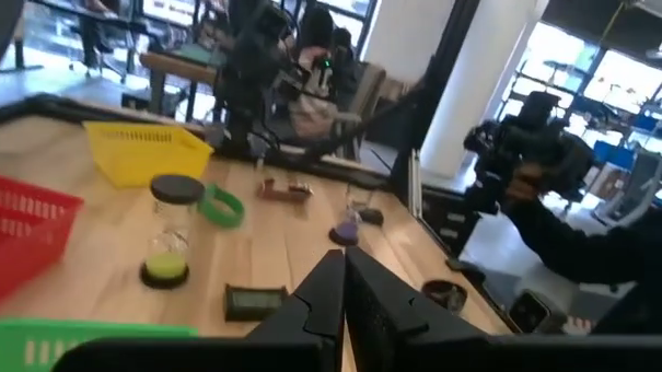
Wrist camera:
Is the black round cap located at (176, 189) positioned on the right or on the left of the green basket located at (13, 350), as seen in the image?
Right.
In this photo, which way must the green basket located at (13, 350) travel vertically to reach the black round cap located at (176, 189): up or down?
Up.
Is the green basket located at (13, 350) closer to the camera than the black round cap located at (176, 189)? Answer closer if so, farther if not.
Closer.
